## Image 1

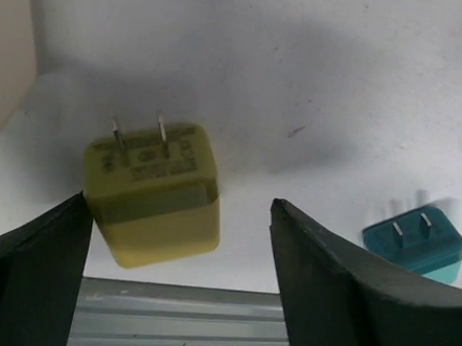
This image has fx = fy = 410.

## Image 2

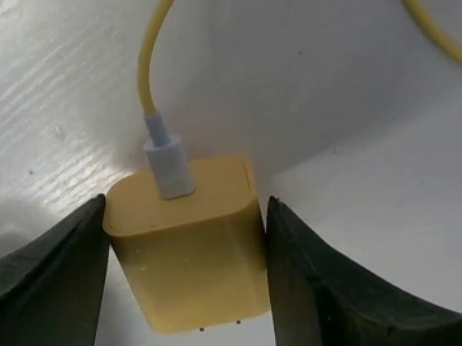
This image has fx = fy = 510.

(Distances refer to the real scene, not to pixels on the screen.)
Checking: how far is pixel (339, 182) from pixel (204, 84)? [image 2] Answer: around 2.2 in
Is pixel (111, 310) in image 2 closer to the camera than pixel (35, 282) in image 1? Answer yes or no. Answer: no
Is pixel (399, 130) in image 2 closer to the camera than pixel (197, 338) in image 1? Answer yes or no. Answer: yes
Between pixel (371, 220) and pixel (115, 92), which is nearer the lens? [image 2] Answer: pixel (115, 92)
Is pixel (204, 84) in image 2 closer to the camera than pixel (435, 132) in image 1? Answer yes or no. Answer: yes
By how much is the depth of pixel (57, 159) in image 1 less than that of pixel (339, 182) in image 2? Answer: 1.2 in
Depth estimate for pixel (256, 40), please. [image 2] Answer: around 5.5 in
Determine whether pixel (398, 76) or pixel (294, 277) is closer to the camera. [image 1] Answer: pixel (294, 277)
